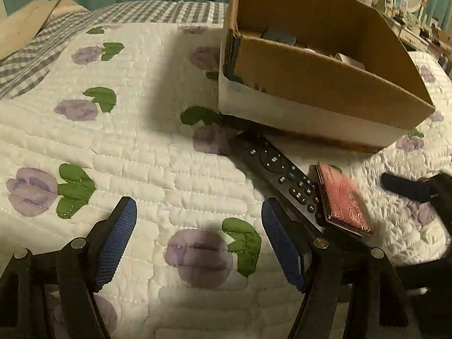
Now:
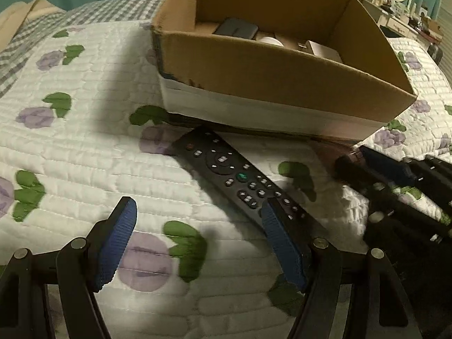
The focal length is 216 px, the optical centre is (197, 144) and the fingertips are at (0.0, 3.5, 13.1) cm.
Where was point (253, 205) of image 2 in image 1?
[302, 202]
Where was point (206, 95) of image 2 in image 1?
[266, 99]
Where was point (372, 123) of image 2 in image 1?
[395, 130]
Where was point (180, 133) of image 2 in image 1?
[231, 134]
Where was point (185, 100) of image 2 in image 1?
[244, 103]
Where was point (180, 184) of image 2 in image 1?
[235, 182]
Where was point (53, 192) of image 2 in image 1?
[105, 187]
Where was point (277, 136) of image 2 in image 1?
[315, 139]
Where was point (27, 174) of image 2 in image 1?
[73, 168]
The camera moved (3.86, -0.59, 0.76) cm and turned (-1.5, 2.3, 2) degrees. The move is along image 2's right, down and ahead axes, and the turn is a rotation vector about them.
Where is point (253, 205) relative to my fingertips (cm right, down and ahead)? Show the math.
Match in image 1: (302, 202)
Lens distortion: too large to triangulate
Depth ≈ 15.0 cm
Right of the camera ≈ 4.1 cm
Down from the camera ≈ 4.5 cm
Offset = (right, down, depth) − fingertips = (4.1, 4.5, 15.0) − (0.0, 3.5, 13.1) = (4.1, 1.0, 1.9) cm
If I closed now, would that point be between the fingertips? no
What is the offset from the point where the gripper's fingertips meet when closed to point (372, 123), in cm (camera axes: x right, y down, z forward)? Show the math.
Match in image 1: (395, 130)
Lens distortion: too large to triangulate
Depth ≈ 14.9 cm
Right of the camera ≈ 16.1 cm
Down from the camera ≈ -1.9 cm
Offset = (right, down, depth) − fingertips = (16.1, -1.9, 14.9) − (0.0, 3.5, 13.1) = (16.1, -5.4, 1.8) cm
If I closed now, would that point be between the fingertips? no
